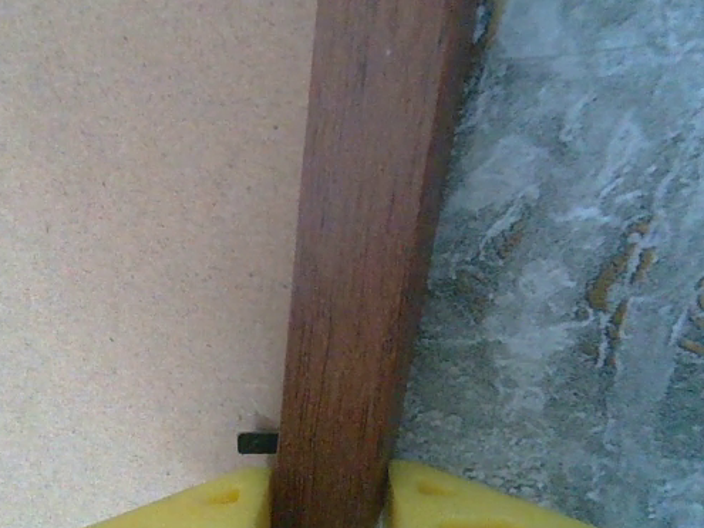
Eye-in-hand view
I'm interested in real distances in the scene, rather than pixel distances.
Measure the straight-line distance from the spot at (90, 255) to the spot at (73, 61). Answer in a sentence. Taking depth into account, the spot at (90, 255) and the spot at (73, 61) are 33 millimeters apart.
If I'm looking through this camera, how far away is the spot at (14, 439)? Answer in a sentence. The z-distance from the camera to the spot at (14, 439) is 122 millimeters.
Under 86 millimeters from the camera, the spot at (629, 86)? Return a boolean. true
